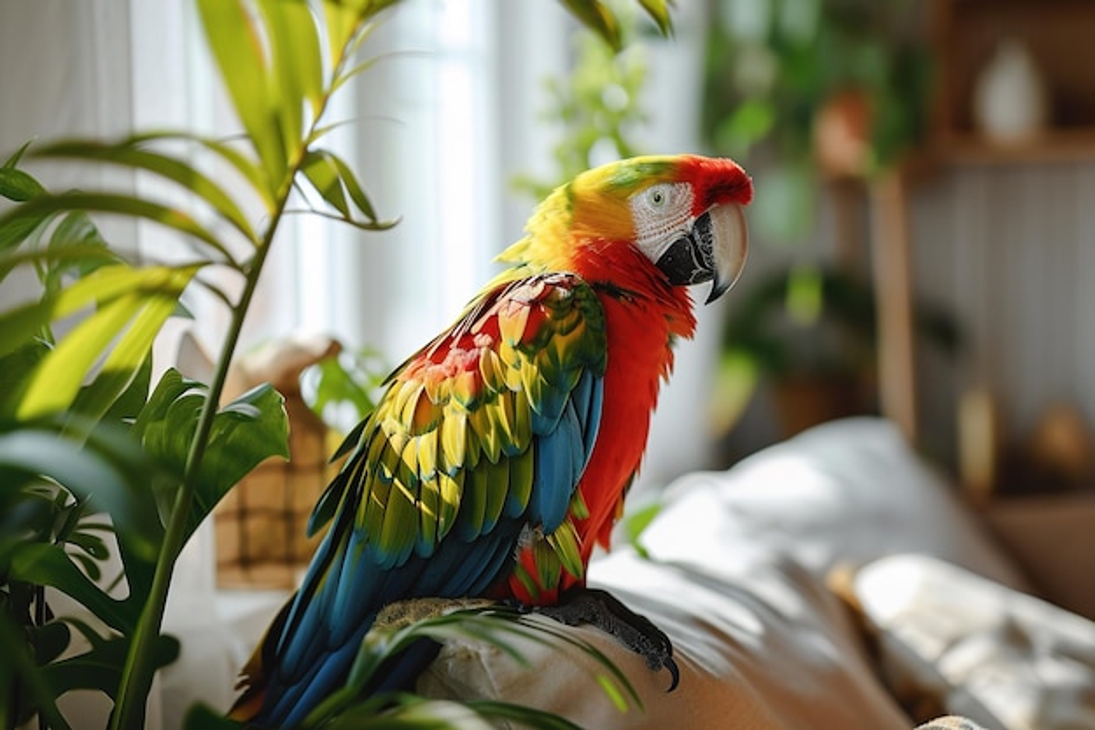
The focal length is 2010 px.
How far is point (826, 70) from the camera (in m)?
3.816
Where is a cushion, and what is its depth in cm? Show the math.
Location: (828, 505)
Edge pixels: (667, 501), (971, 515)
Apparent span = sqrt((971 - 667)^2 + (515 - 501)^2) = 304 px
Physical span: about 40.5 cm
Distance = focal length * physical span / apparent span = 2010 * 40.5 / 304 = 267.8 cm
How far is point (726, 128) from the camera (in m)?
3.771
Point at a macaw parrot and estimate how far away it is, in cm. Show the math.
Location: (513, 424)
Edge pixels: (272, 723), (723, 161)
Apparent span = sqrt((723 - 272)^2 + (723 - 161)^2) = 721 px
Physical span: about 61.0 cm
Distance = focal length * physical span / apparent span = 2010 * 61.0 / 721 = 170.1 cm
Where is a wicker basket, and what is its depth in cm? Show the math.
Location: (277, 482)
Edge pixels: (258, 587), (301, 340)
Apparent span = sqrt((301 - 258)^2 + (587 - 340)^2) = 251 px
Physical span: about 27.4 cm
Distance = focal length * physical span / apparent span = 2010 * 27.4 / 251 = 219.4 cm
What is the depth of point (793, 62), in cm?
380.8
